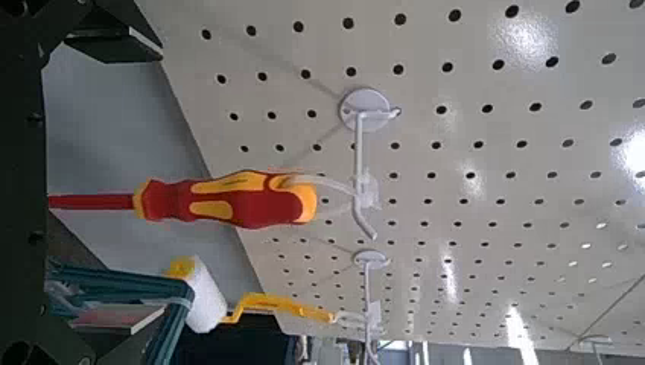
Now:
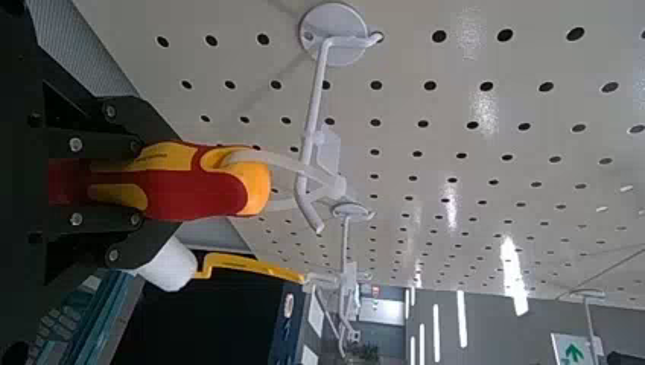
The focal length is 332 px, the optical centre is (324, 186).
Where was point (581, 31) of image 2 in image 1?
[539, 105]
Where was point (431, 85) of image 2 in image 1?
[436, 145]
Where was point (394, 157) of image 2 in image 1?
[408, 206]
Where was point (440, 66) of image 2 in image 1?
[443, 130]
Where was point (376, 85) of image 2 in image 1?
[395, 146]
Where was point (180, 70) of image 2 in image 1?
[242, 138]
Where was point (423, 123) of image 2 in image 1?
[432, 175]
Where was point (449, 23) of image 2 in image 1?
[448, 100]
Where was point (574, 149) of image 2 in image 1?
[552, 192]
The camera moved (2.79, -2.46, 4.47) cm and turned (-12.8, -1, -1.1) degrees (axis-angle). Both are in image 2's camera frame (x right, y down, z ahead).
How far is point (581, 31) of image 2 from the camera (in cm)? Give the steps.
In image 1: (539, 105)
Lens distortion: small
Without the rotation = (539, 105) rotated by (12.8, 1, 1.1) degrees = (569, 24)
Shift in x = 569 − 581 = -12 px
Pixels from centre = 569 − 324 = 245 px
Depth = (focal length × move right − pixels from centre × move ahead) / shift = (332 × 2.79 − 245 × 4.47) / (-12) = (926.28 − 1095.15) / (-12) = -168.87 / (-12) = 14.1 cm
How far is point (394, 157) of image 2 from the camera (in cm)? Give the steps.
In image 1: (408, 206)
Lens distortion: small
Without the rotation = (408, 206) rotated by (12.8, 1, 1.1) degrees = (416, 133)
Shift in y = 133 − 157 = -24 px
Pixels from centre = 133 − 186 = -53 px
Depth = (focal length × move down − pixels from centre × move ahead) / shift = (332 × (-2.46) − (-53) × 4.47) / (-24) = (-816.72 − (-236.91)) / (-24) = -579.81 / (-24) = 24.2 cm
